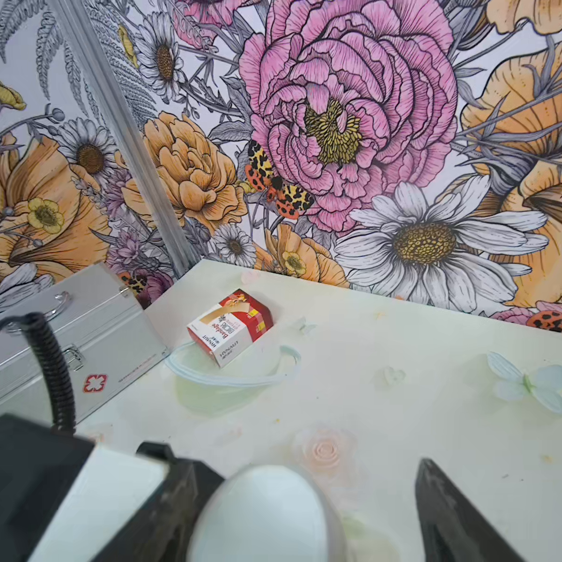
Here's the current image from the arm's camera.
Q1. Edge to edge, how wide is the red-and-white bandage box at column 233, row 324?
A1. Just about 13.0 cm.

Q2. camera to the red-and-white bandage box at column 233, row 324 distance pls
A2. Roughly 59.4 cm from the viewpoint.

